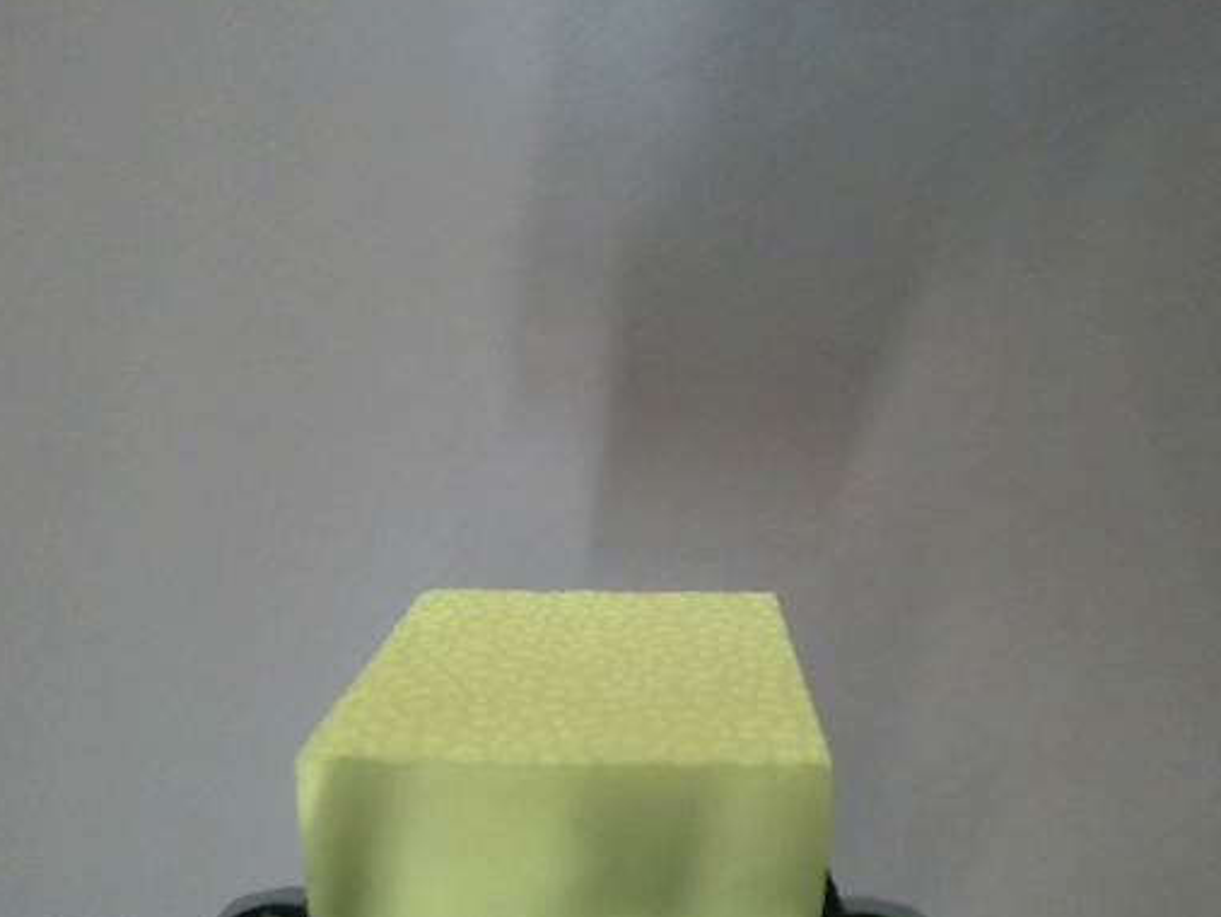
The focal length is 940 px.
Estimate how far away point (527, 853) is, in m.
0.11
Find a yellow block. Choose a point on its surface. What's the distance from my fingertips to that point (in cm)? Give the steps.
Where the fingertips would meet: at (590, 873), depth ≈ 16.4 cm
Yellow block: at (563, 792), depth ≈ 10.5 cm
Ahead = object depth - fingertip depth = 10.5 - 16.4 = -5.9 cm
Right of the fingertips ≈ 0.1 cm
Down from the fingertips ≈ -3.2 cm
Distance = sqrt(ahead^2 + right^2 + down^2) = sqrt((-5.9)^2 + 0.1^2 + (-3.2)^2) = 6.7 cm
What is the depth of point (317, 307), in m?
0.24
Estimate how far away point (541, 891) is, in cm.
10.7
